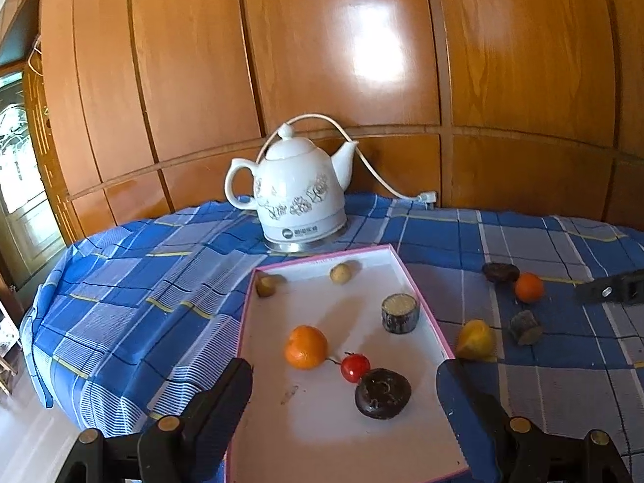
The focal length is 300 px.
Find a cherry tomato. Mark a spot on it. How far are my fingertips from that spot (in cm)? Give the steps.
Where the fingertips would meet: at (342, 359), depth ≈ 13.1 cm
Cherry tomato: at (354, 366), depth ≈ 25.6 cm
Ahead = object depth − fingertip depth = 25.6 − 13.1 = 12.5 cm
Right of the fingertips ≈ 1.0 cm
Down from the fingertips ≈ 3.9 cm
Straight-line distance = √(ahead² + right² + down²) = √(12.5² + 1.0² + 3.9²) = 13.1 cm
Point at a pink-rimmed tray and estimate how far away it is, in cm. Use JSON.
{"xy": [424, 312], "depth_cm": 29.9}
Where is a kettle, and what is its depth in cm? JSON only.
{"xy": [297, 194], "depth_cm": 44.3}
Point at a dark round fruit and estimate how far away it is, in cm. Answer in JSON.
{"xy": [383, 393], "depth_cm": 22.4}
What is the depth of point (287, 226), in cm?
47.1
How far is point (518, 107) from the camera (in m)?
0.43
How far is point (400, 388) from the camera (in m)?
0.23
